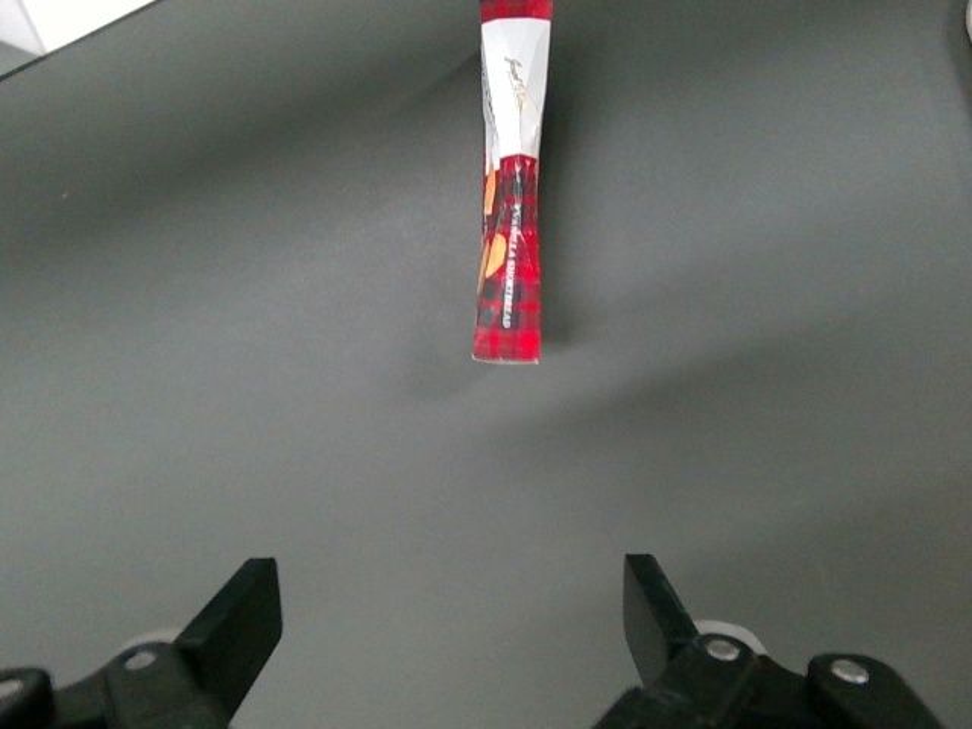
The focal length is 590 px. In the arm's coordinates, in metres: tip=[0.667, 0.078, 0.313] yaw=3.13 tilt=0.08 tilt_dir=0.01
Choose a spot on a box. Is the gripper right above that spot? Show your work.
Box: at (511, 227)
Where the gripper would land: (501, 374)
Error right in the picture: about 0.012 m
Error up in the picture: about 0.105 m
Picture right, in the arm's axes = (cos(yaw), sin(yaw)) = (cos(3.13), sin(3.13)) = (-1.000, 0.012)
Picture up, in the arm's axes = (-sin(yaw), cos(yaw)) = (-0.012, -1.000)
Move = error right * picture right + error up * picture up = 0.012 * (-1.000, 0.012) + 0.105 * (-0.012, -1.000) = (-0.013, -0.105) m
Target = tip + move = (0.667, 0.078) + (-0.013, -0.105) = (0.654, -0.027) m
Distance to move = sqrt((-0.013)^2 + (-0.105)^2) = 0.106 m
Lined up (within 0.02 m)? 0.106 >= 0.02, so no
